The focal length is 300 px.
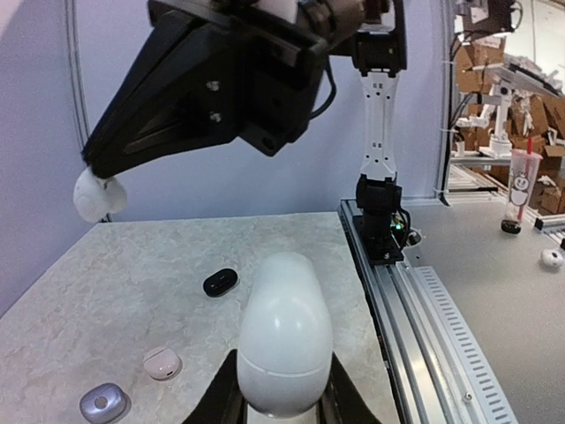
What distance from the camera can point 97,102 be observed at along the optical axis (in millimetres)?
731

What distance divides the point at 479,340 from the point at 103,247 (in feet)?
2.61

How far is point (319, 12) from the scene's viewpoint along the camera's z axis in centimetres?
15.1

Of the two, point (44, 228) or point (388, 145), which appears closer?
point (388, 145)

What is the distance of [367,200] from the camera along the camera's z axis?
1.803 ft

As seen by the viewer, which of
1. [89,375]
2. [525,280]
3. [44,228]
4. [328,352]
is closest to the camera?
[328,352]

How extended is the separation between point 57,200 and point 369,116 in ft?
2.54

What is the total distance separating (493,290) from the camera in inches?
16.49

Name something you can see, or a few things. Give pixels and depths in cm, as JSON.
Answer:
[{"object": "white earbud", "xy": [98, 195], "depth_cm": 10.5}, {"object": "white case", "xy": [283, 340], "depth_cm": 6.3}]

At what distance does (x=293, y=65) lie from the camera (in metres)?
0.12

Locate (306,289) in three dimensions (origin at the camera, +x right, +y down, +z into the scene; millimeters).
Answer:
(7, 23, 81)

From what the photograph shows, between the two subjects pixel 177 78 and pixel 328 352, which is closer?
pixel 328 352

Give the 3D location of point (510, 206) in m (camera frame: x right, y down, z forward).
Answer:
(0.589, -0.003, 0.613)

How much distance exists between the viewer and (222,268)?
524 millimetres

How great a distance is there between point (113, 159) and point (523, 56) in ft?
14.27

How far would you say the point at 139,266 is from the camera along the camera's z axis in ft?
1.90

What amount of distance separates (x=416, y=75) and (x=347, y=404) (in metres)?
0.79

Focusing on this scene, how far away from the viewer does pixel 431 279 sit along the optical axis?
47.1 cm
